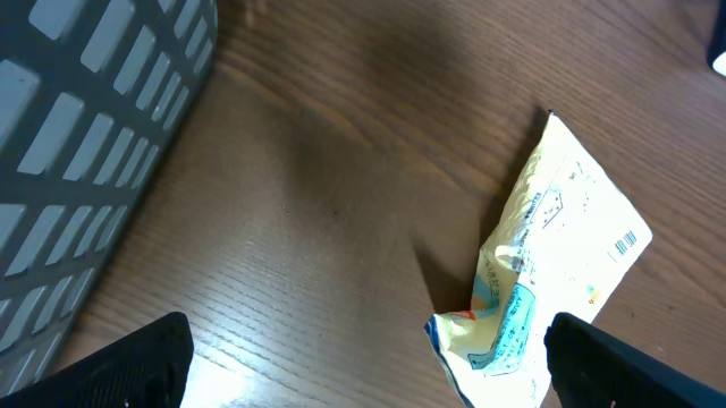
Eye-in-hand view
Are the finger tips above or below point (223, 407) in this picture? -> Above.
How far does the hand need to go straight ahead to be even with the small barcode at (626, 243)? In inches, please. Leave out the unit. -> 6.1
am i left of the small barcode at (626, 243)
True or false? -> True.
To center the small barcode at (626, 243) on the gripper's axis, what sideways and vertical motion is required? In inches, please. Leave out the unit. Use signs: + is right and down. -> [7.5, 2.8]
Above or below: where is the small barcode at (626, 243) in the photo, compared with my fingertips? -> Above.
